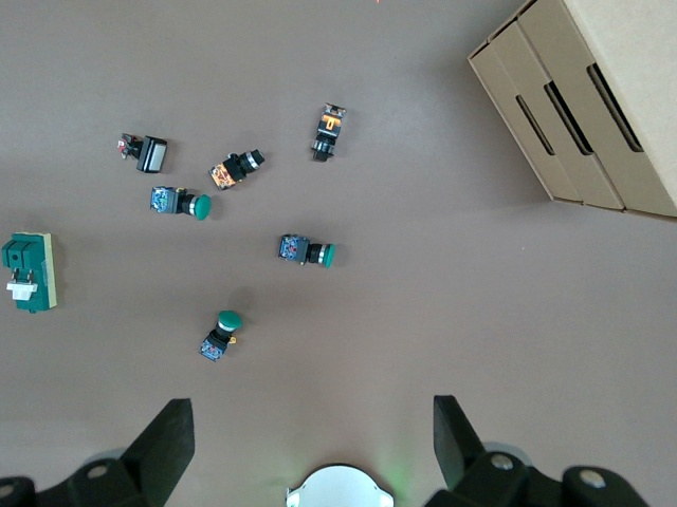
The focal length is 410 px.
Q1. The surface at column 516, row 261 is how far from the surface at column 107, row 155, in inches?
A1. Just about 25.1 in.

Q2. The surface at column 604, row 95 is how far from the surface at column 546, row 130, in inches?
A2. Just about 5.4 in.

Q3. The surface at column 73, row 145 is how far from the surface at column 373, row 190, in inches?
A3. Just about 17.8 in.

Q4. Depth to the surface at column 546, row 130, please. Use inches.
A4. About 19.1 in from the camera.

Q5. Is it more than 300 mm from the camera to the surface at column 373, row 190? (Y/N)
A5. Y

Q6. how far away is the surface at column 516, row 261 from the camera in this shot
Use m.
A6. Around 0.625 m.

